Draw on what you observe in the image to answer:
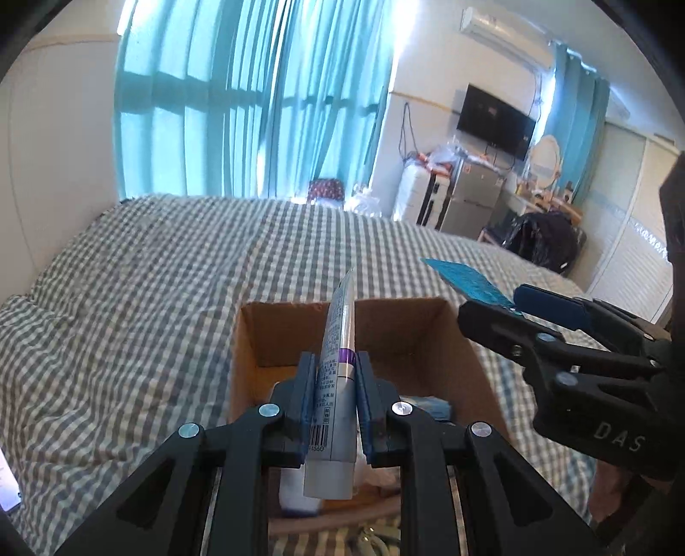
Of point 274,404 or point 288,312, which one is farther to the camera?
point 288,312

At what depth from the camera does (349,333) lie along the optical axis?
0.120m

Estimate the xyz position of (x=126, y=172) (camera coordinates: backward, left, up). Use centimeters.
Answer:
(-56.8, 64.3, 37.7)

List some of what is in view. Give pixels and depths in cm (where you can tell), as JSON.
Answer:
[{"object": "small blue box", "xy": [430, 406]}, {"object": "open cardboard box", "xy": [403, 334], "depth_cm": 29.5}, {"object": "black bag", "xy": [544, 242], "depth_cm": 101.5}, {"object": "pack", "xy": [467, 285], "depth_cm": 12.6}, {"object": "purple band", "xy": [346, 356]}, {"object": "TV", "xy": [495, 124], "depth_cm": 149.1}]

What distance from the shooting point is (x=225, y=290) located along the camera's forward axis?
349mm

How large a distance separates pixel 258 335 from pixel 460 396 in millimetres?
215

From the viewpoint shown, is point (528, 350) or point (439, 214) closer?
point (528, 350)

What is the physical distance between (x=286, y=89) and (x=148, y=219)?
183.1cm

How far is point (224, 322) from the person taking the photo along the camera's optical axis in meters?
0.310

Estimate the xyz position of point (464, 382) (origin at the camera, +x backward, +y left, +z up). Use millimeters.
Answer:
(-230, -132, -90)

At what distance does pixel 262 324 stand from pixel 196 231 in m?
0.333

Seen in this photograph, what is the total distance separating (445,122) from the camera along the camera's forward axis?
162.1 cm

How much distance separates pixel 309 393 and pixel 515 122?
249.1 centimetres

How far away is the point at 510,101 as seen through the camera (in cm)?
137.0

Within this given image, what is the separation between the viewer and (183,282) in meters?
0.357

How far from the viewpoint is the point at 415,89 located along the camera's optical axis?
4.913 feet

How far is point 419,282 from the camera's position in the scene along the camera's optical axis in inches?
17.27

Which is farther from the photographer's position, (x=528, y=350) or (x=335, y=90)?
(x=335, y=90)
